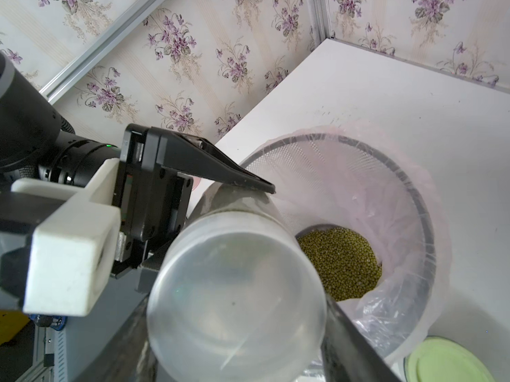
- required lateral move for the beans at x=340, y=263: Right
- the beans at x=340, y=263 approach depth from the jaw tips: 26 cm
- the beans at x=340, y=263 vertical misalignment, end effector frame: Down: 24 cm
